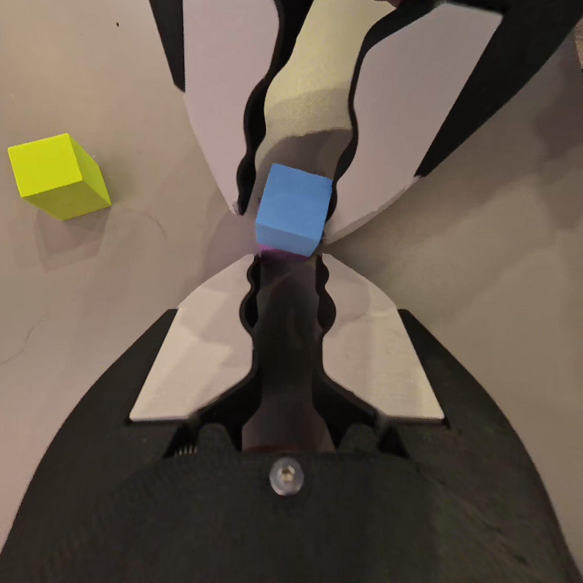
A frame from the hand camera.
Q1. Point column 178, row 325 is how far from the camera in m? Return JSON.
A1. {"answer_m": 0.087}

Q2. Distance, point column 243, row 436 to point column 61, row 171 in m? Return JSON.
A2. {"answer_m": 0.145}

Q3. For this image, is the camera closer to point column 523, row 190 or not, when compared with point column 61, row 171? Return JSON.
A3. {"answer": false}

Q4. how far point column 523, row 190 from point column 104, row 168
Give it in m. Return JSON.
A4. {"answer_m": 0.246}

